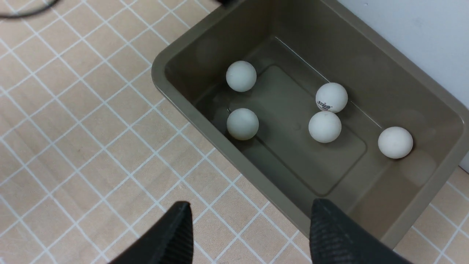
1. Would you mind estimating how wide the table tennis ball at column 242, row 75 is? (in mm)
Edge to edge, the table tennis ball at column 242, row 75 spans 39 millimeters.
2. How far off is the table tennis ball at column 242, row 75 from whoever took this picture? (in mm)
The camera's distance to the table tennis ball at column 242, row 75 comes out to 427 millimeters.
